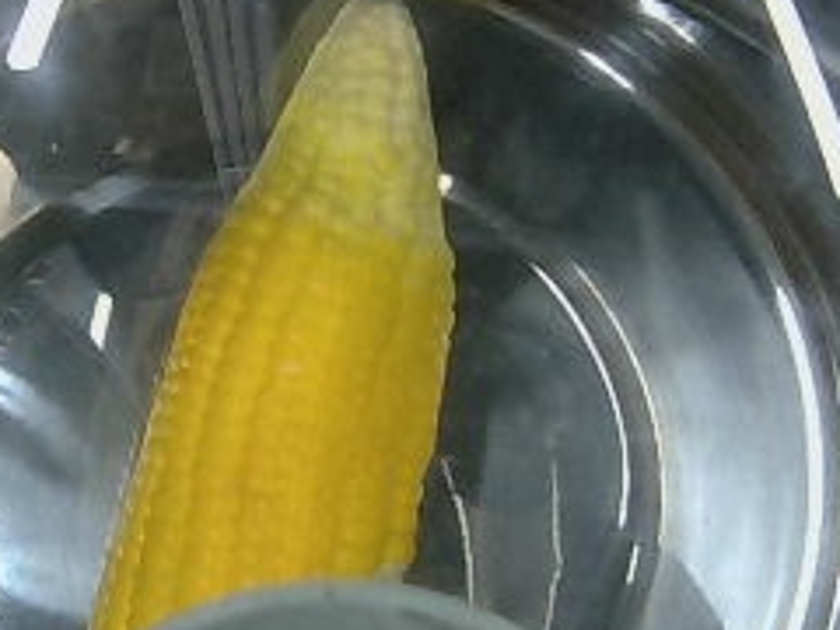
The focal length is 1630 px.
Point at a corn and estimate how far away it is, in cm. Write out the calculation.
Location: (295, 404)
Edges: (184, 316), (439, 389)
Size in pixels = √((439 − 184)² + (389 − 316)²) = 265 px
Actual size ≈ 4.0 cm
Depth = focal length × actual size ÷ size in pixels = 1630 × 4.0 ÷ 265 = 24.6 cm
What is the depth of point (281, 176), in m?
0.24
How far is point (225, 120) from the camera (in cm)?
25.3
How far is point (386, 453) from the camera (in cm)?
24.0
